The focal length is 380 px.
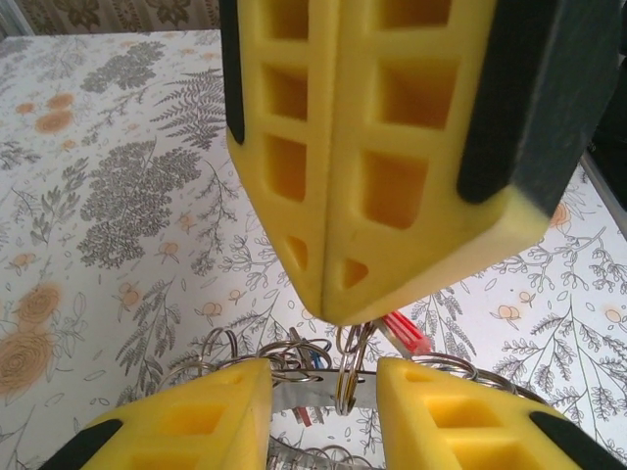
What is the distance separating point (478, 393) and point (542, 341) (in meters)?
0.209

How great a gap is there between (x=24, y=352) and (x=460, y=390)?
0.291 meters

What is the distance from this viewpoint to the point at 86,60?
50.3 cm

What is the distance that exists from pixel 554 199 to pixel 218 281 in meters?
0.249

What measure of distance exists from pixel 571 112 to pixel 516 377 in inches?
8.86

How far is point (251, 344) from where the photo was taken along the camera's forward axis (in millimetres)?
250

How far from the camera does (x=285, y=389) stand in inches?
5.27

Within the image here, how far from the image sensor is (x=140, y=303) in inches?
10.73

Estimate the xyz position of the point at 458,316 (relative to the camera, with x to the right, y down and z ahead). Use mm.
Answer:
(95, 54, 255)

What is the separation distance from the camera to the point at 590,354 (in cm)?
23.5

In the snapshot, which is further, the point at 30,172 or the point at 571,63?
the point at 30,172

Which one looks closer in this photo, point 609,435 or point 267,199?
point 267,199

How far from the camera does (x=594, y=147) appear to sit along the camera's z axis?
34.6 centimetres

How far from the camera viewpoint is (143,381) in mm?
238

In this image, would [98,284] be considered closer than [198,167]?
Yes

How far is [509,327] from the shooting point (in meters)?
0.248

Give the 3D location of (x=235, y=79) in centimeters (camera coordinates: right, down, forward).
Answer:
(-1.4, -2.7, 6.5)
